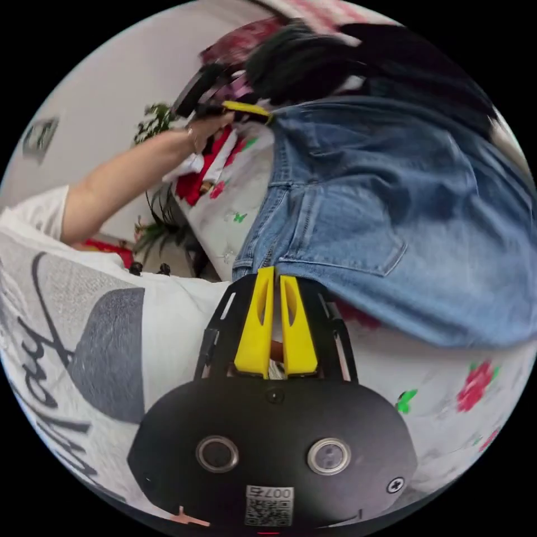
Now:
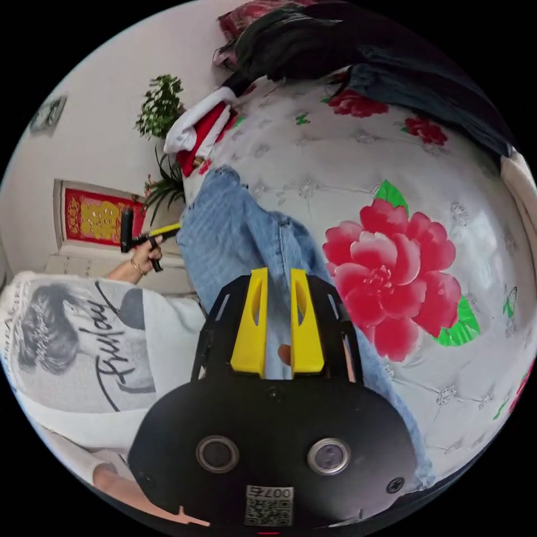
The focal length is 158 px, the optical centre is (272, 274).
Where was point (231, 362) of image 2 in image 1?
on the gripper
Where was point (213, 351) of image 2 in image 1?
on the gripper
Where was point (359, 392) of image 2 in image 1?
on the gripper
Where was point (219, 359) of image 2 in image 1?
on the gripper
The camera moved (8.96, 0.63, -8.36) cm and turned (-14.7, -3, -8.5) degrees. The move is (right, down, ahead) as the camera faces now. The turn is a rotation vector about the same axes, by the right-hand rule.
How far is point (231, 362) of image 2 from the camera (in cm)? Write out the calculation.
Match in image 1: it moves with the camera, so can't triangulate
Estimated depth ≈ 6.1 cm
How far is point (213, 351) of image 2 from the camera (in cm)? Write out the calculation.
Match in image 1: it moves with the camera, so can't triangulate
Estimated depth ≈ 6.4 cm
